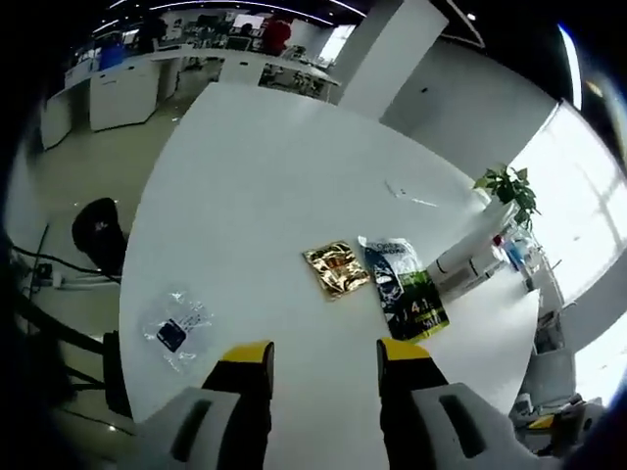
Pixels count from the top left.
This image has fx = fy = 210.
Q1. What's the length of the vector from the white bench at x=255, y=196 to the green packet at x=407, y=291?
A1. approximately 230 millimetres

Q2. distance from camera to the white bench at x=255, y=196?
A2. approximately 246 millimetres

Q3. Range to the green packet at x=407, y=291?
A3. approximately 251 millimetres

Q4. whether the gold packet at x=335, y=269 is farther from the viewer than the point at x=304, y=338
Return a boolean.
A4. true

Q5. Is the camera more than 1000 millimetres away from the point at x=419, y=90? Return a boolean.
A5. true

